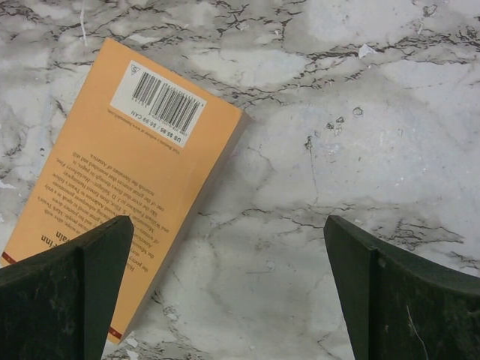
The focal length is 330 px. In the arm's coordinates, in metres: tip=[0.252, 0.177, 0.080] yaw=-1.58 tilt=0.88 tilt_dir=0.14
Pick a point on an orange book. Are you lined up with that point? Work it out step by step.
Orange book: pixel (151, 131)
Going straight down, the gripper lands at: (248, 209)
Gap right in the picture ≈ -0.057 m
Gap up in the picture ≈ 0.050 m
Picture right, in the arm's axes = (cos(yaw), sin(yaw)) = (cos(-1.58), sin(-1.58)) = (-0.009, -1.000)
Picture up, in the arm's axes = (-sin(yaw), cos(yaw)) = (1.000, -0.009)
Move = gap right * picture right + gap up * picture up = -0.057 * (-0.009, -1.000) + 0.050 * (1.000, -0.009) = (0.051, 0.057) m
New position = tip + move = (0.252, 0.177) + (0.051, 0.057) = (0.303, 0.234) m
Length of the move = sqrt(0.051^2 + 0.057^2) = 0.076 m
Lined up (within 0.02 m)? 0.076 >= 0.02, so no
